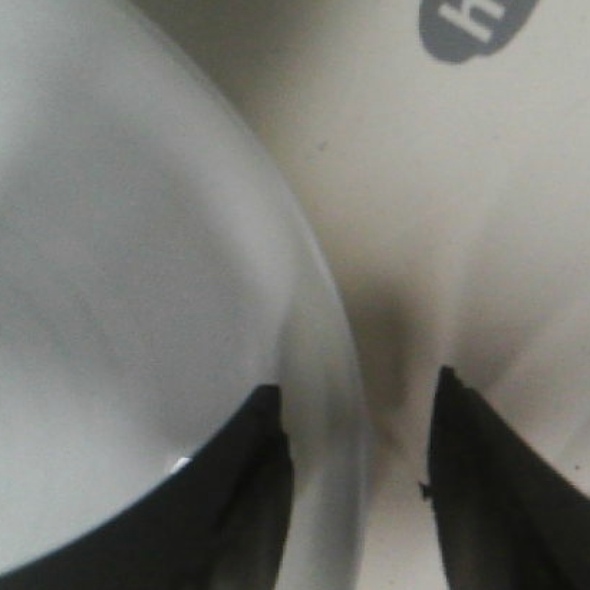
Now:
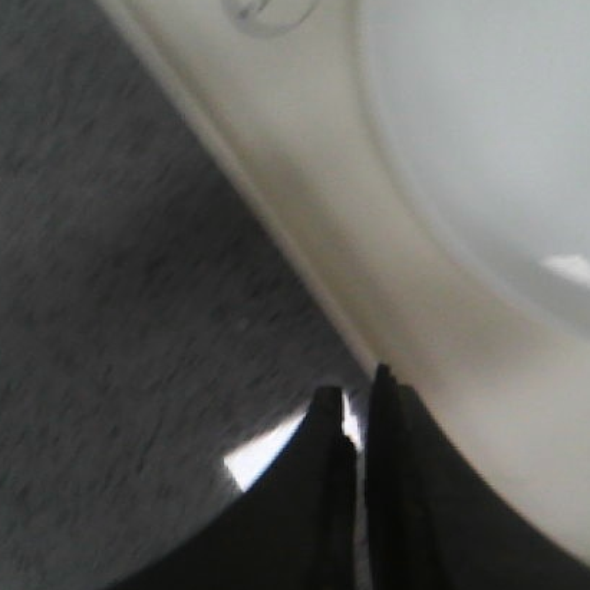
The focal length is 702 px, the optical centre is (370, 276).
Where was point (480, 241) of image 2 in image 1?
out of view
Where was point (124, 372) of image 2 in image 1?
out of view
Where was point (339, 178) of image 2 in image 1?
out of view
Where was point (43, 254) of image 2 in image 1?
out of view
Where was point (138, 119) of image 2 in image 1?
out of view
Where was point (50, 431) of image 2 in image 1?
out of view
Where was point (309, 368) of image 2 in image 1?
out of view
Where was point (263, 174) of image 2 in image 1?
out of view
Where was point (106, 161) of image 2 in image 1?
out of view
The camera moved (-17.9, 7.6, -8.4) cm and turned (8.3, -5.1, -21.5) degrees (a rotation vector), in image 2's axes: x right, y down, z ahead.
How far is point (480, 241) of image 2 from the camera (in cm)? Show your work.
Match in image 1: out of view, so can't triangulate
Estimated depth ≈ 21.2 cm
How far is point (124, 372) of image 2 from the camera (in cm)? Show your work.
Match in image 1: out of view, so can't triangulate
Estimated depth ≈ 21.7 cm
